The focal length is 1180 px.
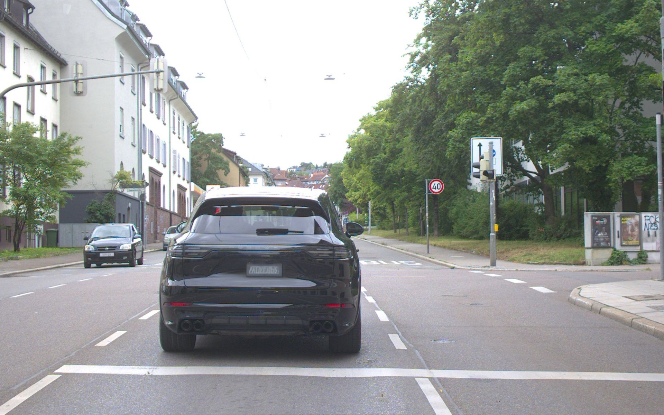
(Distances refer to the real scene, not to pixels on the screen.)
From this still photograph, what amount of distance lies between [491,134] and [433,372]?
29621 millimetres

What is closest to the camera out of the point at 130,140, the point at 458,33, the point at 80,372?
the point at 80,372

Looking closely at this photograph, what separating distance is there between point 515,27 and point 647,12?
15.1 ft

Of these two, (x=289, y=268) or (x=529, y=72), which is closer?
(x=289, y=268)

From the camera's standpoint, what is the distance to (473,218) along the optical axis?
222 ft

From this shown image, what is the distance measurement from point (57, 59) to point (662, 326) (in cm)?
5166

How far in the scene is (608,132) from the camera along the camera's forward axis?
36.6 meters

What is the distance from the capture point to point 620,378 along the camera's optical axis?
10582mm

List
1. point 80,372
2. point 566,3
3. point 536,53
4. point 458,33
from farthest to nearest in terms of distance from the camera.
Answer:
point 458,33 → point 566,3 → point 536,53 → point 80,372

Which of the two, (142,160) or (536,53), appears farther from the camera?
(142,160)

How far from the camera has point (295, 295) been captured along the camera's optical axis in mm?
10653

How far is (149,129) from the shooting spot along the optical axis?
242 ft

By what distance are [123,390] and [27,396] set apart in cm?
80

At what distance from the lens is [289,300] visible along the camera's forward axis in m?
10.7

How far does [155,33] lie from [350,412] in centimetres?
7200

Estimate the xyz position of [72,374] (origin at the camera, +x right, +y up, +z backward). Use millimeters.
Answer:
(-2263, -1497, -10436)

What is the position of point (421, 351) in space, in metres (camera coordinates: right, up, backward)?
(0.95, -1.52, -12.26)

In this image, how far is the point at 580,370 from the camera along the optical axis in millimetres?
11114

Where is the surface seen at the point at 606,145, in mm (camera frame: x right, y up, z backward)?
(9460, 1979, -40464)

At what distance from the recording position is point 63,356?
11.6 meters

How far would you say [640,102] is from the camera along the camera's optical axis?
141 feet

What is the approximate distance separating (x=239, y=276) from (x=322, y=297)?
2.53 feet

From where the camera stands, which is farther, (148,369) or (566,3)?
(566,3)
